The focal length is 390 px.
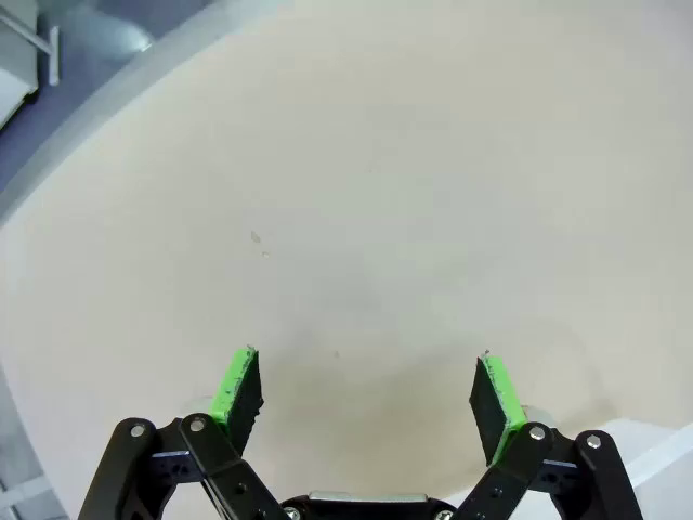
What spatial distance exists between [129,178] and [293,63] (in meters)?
0.15

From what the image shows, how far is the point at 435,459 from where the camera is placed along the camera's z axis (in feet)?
0.73

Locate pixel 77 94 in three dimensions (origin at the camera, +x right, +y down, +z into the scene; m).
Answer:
(-1.098, -0.698, 1.226)

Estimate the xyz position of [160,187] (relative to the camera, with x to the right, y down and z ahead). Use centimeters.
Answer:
(-13.7, -5.8, 26.5)

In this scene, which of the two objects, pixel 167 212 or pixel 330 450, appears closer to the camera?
pixel 330 450

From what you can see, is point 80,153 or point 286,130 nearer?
point 286,130

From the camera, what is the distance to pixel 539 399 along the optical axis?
8.50 inches

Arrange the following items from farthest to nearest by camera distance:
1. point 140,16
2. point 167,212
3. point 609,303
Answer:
point 140,16
point 167,212
point 609,303

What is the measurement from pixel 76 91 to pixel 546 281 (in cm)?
175.1

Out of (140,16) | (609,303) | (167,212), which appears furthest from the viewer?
(140,16)

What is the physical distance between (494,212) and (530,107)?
8.2cm

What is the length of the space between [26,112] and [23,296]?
5.601ft

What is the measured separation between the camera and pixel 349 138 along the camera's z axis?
24.7 centimetres

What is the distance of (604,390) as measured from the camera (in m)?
0.21

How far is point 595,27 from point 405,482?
1.213ft

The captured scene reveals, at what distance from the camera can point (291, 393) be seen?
23.8 cm

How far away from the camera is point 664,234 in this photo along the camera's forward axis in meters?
0.21

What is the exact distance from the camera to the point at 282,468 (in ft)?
0.77

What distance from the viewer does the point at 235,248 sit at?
0.25 meters

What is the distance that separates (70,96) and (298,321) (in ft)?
5.44

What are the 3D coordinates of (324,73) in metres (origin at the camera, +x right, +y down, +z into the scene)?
(-0.016, -0.136, 0.254)

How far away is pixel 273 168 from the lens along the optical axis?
0.25 meters

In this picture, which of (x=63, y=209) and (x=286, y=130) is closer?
(x=286, y=130)
